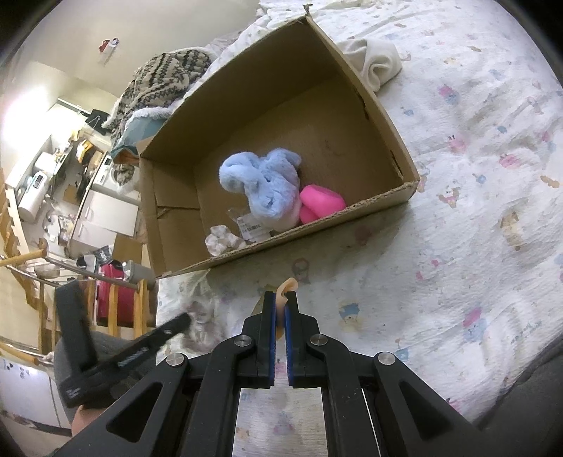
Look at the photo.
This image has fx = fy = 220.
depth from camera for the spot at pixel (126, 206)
2303 millimeters
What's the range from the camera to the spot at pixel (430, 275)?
132 millimeters
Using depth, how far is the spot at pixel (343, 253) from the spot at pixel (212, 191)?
217 millimeters
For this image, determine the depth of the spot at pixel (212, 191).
311 millimeters
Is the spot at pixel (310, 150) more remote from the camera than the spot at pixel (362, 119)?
yes
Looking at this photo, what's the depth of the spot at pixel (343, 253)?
195 millimeters
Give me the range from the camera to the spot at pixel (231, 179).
188 millimeters
